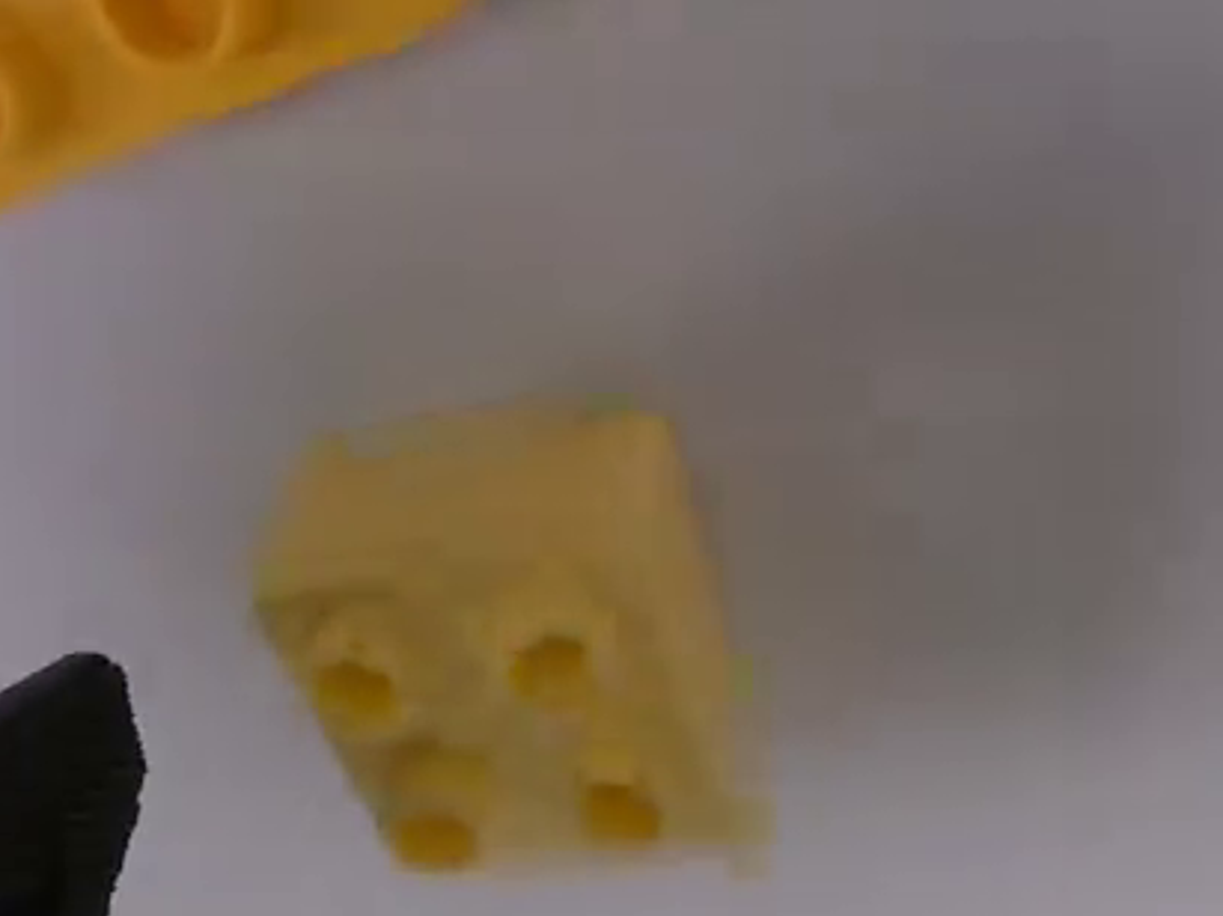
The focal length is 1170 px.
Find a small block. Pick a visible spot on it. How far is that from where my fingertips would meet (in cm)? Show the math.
Where the fingertips would meet: pixel (693, 715), depth ≈ 9.5 cm
Small block: pixel (510, 646), depth ≈ 9.1 cm
Ahead = object depth - fingertip depth = 9.1 - 9.5 = -0.4 cm
Right of the fingertips ≈ -1.4 cm
Down from the fingertips ≈ -0.7 cm
Distance = √(ahead² + right² + down²) = √((-0.4)² + (-1.4)² + (-0.7)²) = 1.6 cm
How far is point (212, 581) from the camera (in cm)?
11.8
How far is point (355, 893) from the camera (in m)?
0.141
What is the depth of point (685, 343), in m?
0.100
